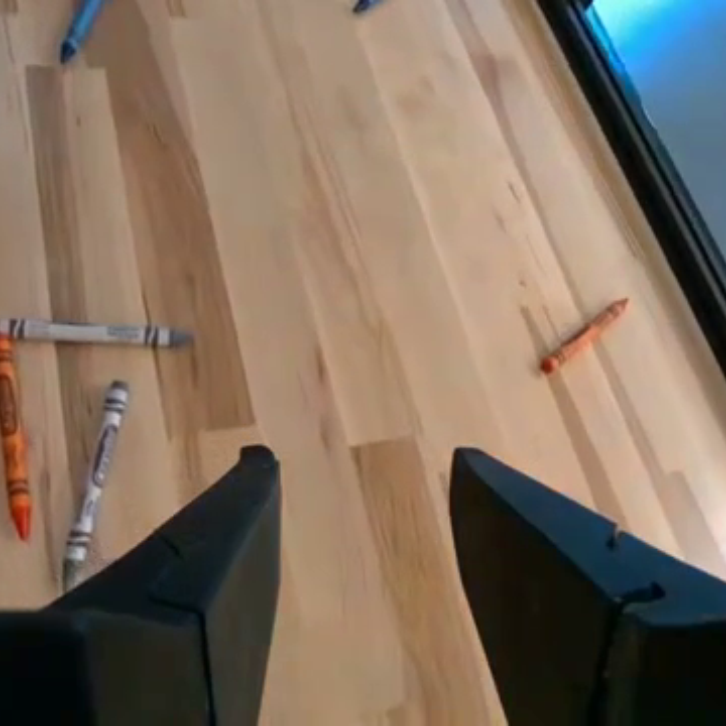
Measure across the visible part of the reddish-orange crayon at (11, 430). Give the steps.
Actual span ≈ 9.3 cm
Opposite edges: (0, 333), (24, 539)
Span in the image = √((24 − 0)² + (539 − 333)²) = 207 px
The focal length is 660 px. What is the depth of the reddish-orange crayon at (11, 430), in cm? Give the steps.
Distance = focal length × actual span ÷ span in the image = 660 × 9.3 ÷ 207 = 29.7 cm
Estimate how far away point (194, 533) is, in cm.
7.2
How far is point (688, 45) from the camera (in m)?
2.338
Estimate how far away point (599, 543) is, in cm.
7.1
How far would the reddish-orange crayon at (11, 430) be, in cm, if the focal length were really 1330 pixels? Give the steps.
Distance = focal length × actual span ÷ span in the image = 1330 × 9.3 ÷ 207 = 59.8 cm
